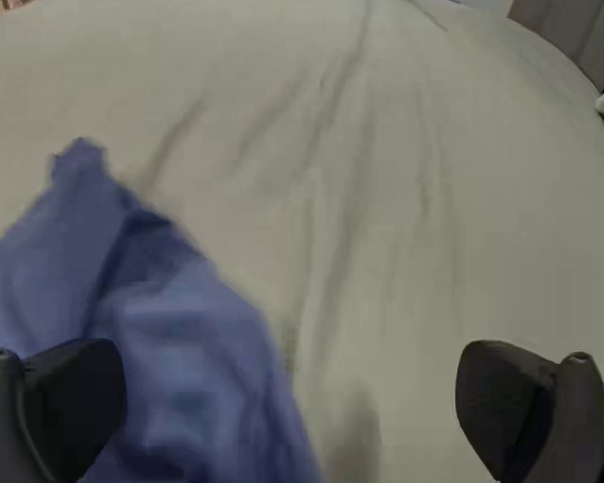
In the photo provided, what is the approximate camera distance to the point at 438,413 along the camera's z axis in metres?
0.14

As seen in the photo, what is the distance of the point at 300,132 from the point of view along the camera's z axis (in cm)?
24.2

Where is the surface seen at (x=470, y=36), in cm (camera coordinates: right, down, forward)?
(32.7, -37.1, 45.3)

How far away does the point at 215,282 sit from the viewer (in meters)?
0.16

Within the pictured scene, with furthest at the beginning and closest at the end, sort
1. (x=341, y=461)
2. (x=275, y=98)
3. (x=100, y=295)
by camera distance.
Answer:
(x=275, y=98) → (x=100, y=295) → (x=341, y=461)

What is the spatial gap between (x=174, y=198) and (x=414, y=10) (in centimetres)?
61.7

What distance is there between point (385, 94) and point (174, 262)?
25.4cm

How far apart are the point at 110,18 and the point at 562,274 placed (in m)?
0.70

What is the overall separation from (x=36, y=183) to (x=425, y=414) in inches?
11.88

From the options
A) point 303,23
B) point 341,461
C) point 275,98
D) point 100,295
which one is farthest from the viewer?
point 303,23

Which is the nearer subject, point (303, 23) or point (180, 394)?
point (180, 394)

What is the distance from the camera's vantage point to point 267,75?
28.7cm

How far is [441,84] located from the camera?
31.8cm

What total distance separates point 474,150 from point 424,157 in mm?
62

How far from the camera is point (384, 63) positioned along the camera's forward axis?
329mm

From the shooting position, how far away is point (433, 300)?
175mm

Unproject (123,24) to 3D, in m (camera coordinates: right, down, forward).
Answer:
(-0.281, -0.330, 0.358)

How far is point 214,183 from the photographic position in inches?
8.06

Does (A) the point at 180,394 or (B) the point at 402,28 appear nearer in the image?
(A) the point at 180,394

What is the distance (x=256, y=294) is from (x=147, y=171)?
0.12m

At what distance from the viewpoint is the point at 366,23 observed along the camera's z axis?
0.41m

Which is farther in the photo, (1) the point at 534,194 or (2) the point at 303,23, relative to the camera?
(2) the point at 303,23

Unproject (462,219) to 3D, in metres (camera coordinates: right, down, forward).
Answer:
(0.116, -0.013, 0.210)
